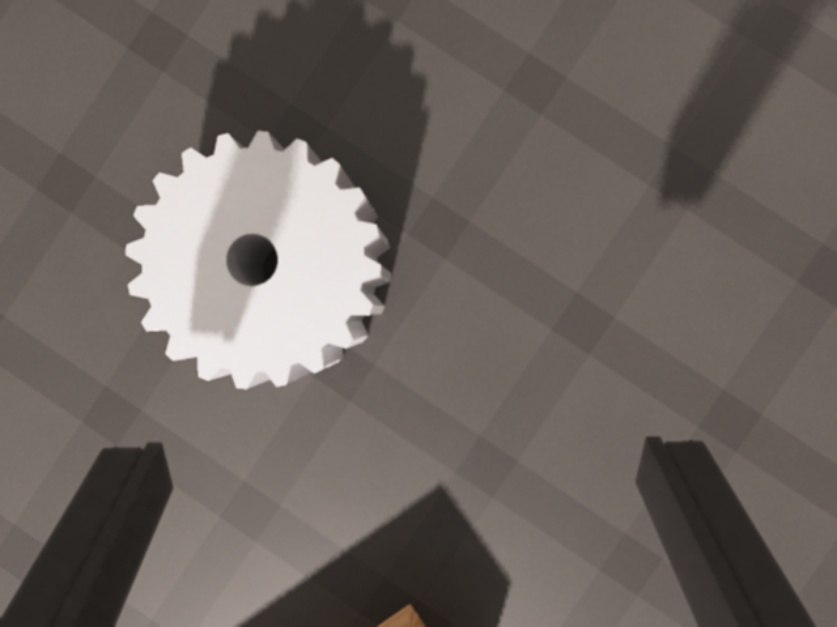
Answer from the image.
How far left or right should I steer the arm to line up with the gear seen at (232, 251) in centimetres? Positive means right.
-3.0
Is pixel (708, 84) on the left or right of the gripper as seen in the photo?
right
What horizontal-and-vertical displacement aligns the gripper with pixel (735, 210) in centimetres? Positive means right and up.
[+6.6, +2.0]
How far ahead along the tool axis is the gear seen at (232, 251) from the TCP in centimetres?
3.2
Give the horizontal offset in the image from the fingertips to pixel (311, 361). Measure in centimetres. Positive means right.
-1.6
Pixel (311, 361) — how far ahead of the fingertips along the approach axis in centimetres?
2.0
